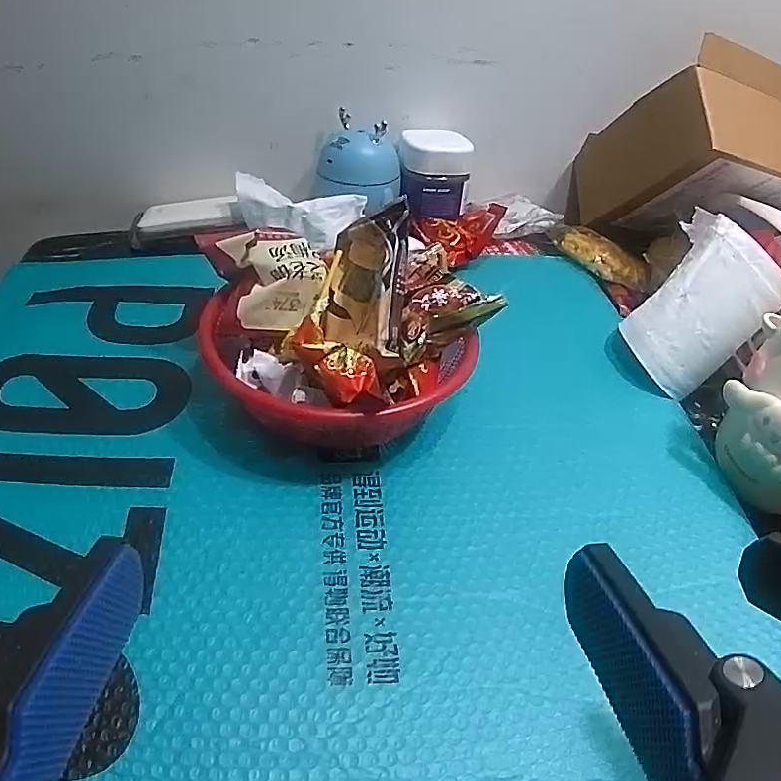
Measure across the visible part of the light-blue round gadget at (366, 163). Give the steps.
Physical size ≈ 8.0 cm
Opposite edges: (321, 149), (400, 174)
Apparent size = sqrt((400 - 321)^2 + (174 - 149)^2) = 83 px
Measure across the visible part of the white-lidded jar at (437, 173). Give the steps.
Physical size ≈ 6.7 cm
Opposite edges: (402, 173), (469, 173)
Apparent size = 469 - 402 = 67 px
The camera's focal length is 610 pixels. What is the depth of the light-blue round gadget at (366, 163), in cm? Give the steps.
Depth = focal length * physical size / apparent size = 610 * 8.0 / 83 = 58.8 cm
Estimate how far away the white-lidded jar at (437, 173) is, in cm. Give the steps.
Depth = focal length * physical size / apparent size = 610 * 6.7 / 67 = 61.0 cm
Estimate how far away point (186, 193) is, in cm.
61.9
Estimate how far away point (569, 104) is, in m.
0.591
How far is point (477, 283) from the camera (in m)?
0.535
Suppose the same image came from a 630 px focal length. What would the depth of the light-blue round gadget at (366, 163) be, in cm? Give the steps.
Depth = focal length * physical size / apparent size = 630 * 8.0 / 83 = 60.7 cm
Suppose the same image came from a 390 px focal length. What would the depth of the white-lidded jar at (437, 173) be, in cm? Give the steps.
Depth = focal length * physical size / apparent size = 390 * 6.7 / 67 = 39.0 cm
